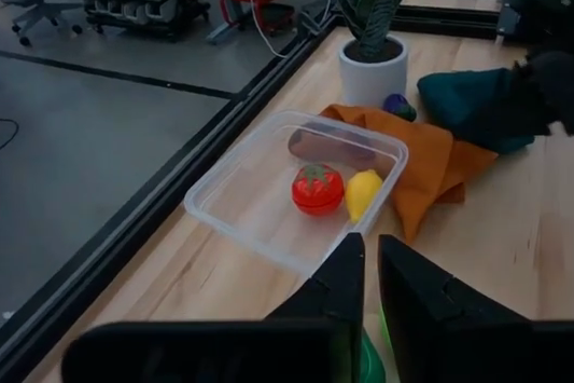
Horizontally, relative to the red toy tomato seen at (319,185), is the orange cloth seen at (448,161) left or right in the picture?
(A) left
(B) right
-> (B) right
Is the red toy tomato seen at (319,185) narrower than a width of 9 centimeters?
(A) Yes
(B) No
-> (A) Yes
